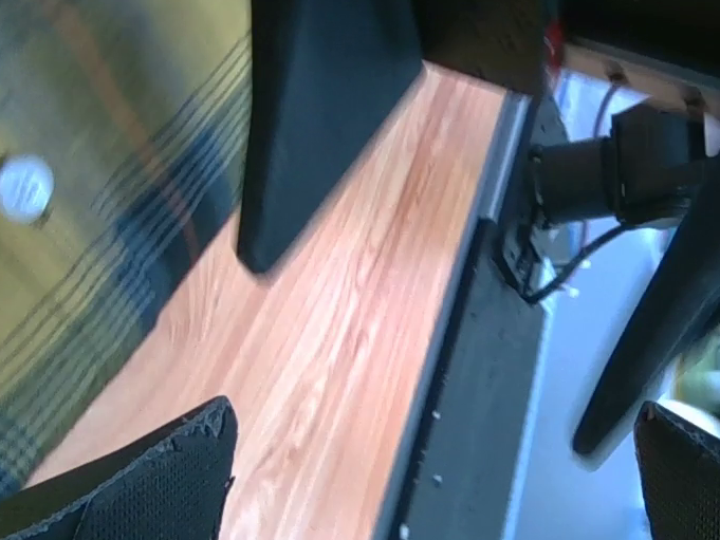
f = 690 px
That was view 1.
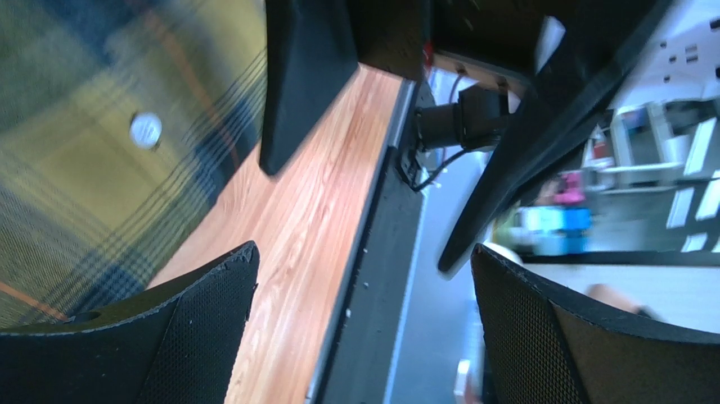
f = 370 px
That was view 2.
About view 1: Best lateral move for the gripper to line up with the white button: left.
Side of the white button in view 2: left.
